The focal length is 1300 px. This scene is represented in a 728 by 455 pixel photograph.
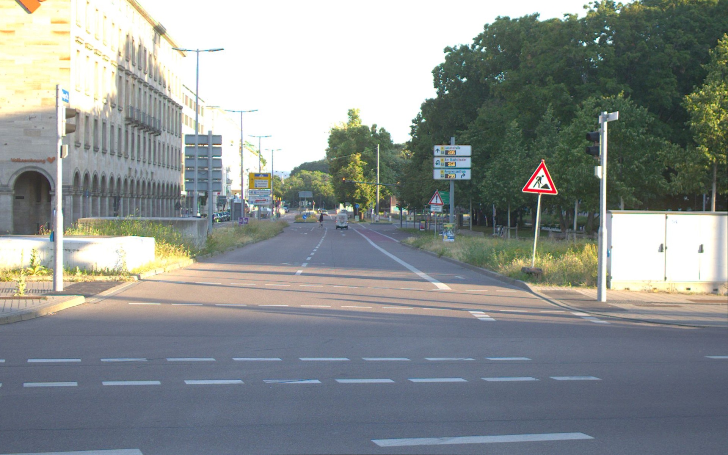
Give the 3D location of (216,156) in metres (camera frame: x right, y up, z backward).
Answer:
(-7.14, 3.27, -63.88)

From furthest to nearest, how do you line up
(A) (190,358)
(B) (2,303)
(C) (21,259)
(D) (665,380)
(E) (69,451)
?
1. (C) (21,259)
2. (B) (2,303)
3. (A) (190,358)
4. (D) (665,380)
5. (E) (69,451)

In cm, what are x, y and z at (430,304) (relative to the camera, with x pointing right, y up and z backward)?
(127, -149, -2400)

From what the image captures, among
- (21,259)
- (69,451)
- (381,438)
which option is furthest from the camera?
(21,259)

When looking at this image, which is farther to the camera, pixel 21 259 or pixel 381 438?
pixel 21 259

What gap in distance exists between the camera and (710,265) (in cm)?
2826

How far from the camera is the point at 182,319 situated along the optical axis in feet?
64.0

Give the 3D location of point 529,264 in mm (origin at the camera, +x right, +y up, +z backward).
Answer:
(4628, -1124, -35773)

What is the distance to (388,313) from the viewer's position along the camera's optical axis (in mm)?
21637

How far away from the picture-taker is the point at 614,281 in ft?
92.7

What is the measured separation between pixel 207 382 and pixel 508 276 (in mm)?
22537

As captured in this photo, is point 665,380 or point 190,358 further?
point 190,358

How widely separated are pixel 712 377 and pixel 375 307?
995 centimetres

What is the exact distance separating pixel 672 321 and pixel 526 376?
978cm

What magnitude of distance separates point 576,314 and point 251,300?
19.0 feet

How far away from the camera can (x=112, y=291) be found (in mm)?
24563

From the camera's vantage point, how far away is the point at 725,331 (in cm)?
2047

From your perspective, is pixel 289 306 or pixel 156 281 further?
pixel 156 281

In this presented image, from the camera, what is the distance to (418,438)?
30.6 feet

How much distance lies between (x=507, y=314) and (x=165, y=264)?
9.98 metres

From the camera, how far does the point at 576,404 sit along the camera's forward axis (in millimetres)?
11151

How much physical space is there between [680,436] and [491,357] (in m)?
5.87

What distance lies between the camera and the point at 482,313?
73.8ft
